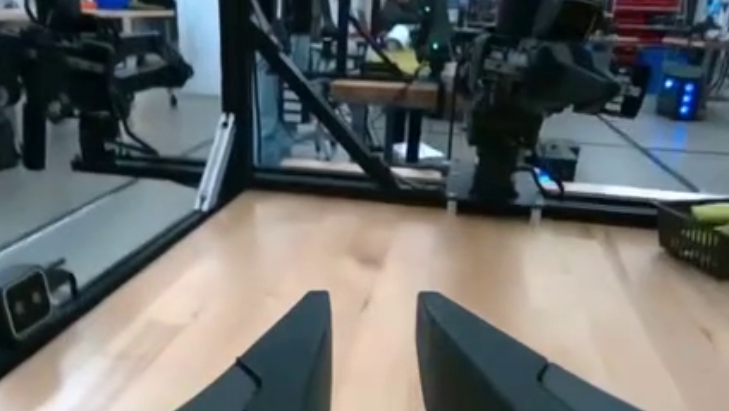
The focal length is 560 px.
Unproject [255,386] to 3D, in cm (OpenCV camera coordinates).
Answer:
(-1.3, 2.2, 6.6)

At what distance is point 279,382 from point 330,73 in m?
2.190

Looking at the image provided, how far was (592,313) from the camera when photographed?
51.3 cm

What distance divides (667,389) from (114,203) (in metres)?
3.228

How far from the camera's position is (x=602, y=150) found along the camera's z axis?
4746 millimetres

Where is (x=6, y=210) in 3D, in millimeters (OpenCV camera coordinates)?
(-1971, 27, 2926)

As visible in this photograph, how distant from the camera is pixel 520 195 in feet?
2.475

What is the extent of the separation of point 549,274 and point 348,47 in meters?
1.771

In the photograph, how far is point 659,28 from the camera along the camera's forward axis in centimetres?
568.3

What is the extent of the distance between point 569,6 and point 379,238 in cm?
31.2

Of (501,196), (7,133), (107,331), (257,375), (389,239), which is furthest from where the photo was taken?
(7,133)

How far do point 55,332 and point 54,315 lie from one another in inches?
0.55

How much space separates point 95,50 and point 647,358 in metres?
0.744

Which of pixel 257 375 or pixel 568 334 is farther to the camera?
pixel 568 334

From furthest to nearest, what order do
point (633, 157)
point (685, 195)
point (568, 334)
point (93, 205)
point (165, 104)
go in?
1. point (165, 104)
2. point (633, 157)
3. point (93, 205)
4. point (685, 195)
5. point (568, 334)

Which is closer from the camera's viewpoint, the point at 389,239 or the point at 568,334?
the point at 568,334

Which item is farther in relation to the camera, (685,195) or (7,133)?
(7,133)

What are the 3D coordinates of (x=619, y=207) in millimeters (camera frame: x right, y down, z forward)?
(334, 3, 756)

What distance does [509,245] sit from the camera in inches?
25.90

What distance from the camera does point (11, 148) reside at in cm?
353.0

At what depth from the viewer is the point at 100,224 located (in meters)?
2.841

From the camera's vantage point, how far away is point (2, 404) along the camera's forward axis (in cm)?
35.0

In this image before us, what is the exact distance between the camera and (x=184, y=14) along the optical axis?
566.4 cm
